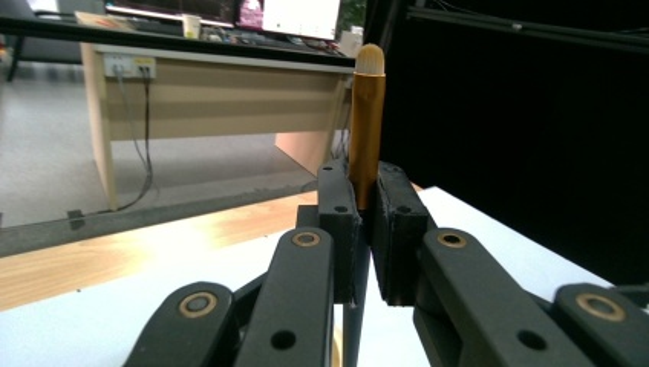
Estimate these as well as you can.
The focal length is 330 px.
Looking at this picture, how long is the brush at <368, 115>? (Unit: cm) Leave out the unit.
4.7
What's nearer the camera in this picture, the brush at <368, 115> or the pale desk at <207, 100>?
brush
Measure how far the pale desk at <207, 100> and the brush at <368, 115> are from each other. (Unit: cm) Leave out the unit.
155.3
